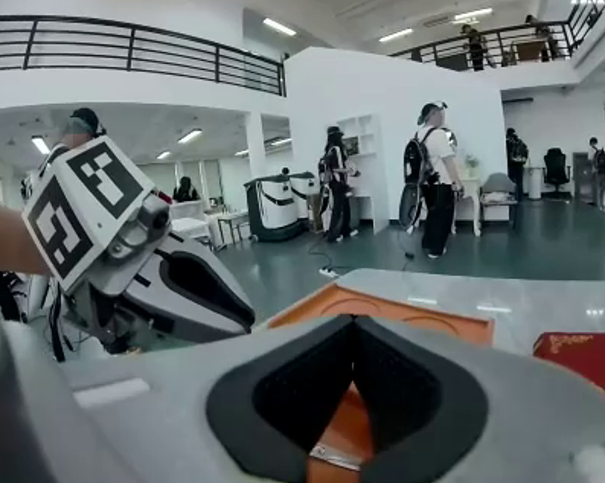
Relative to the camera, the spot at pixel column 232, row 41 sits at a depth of 3.47 m.
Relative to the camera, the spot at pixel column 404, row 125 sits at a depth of 2.84 m.
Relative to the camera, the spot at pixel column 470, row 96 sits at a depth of 2.14 m.
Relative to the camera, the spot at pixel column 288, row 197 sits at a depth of 3.81 m.
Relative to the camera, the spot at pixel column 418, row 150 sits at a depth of 1.95 m.
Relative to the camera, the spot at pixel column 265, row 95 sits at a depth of 3.97 m.
